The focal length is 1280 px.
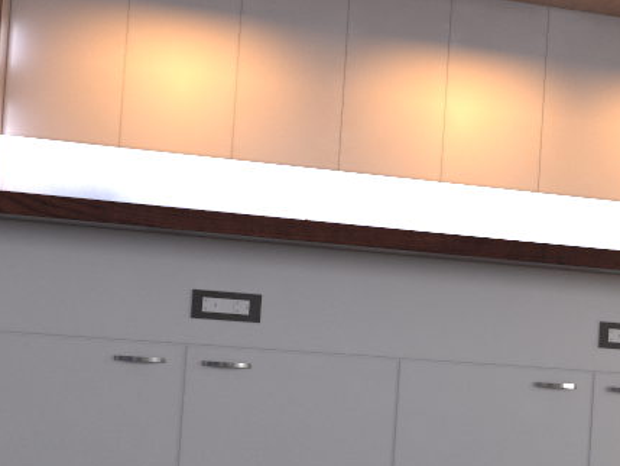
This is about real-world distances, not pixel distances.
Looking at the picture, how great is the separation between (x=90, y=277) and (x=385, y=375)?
2.41 feet

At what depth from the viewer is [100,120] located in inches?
224

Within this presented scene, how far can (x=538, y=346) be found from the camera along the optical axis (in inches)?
125

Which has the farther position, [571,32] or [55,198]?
[571,32]

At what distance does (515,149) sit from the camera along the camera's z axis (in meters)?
6.05

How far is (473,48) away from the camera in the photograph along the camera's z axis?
6.05m

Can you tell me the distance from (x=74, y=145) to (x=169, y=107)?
442 millimetres

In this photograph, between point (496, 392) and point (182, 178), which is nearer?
point (496, 392)

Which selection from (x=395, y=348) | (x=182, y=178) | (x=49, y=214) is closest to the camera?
(x=49, y=214)

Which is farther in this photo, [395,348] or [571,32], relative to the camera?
[571,32]

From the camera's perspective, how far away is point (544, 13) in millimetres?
6140

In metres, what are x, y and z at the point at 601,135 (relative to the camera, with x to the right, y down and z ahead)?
(1.41, -0.47, 6.14)

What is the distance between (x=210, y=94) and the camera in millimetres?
5800

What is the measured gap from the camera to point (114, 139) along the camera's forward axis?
570 centimetres

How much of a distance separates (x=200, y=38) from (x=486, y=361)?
10.00ft

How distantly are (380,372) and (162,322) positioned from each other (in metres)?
0.54

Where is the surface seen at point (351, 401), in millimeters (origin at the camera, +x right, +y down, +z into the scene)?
(101, 408, 3085)

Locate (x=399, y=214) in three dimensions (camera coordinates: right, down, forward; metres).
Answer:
(0.43, -0.09, 6.16)

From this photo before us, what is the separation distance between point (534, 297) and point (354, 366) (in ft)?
1.63

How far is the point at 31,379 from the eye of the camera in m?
2.95

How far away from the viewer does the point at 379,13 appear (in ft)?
19.6

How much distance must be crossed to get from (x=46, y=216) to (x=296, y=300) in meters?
0.61

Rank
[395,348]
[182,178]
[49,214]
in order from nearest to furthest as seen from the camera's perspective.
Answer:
[49,214]
[395,348]
[182,178]
